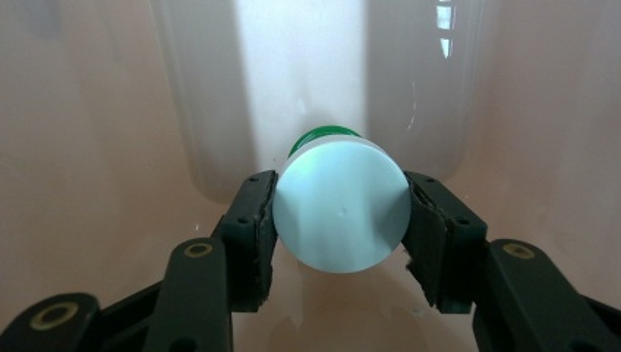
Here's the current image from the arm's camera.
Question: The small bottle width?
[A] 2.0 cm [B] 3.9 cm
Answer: B

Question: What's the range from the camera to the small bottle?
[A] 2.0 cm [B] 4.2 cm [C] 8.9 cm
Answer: C

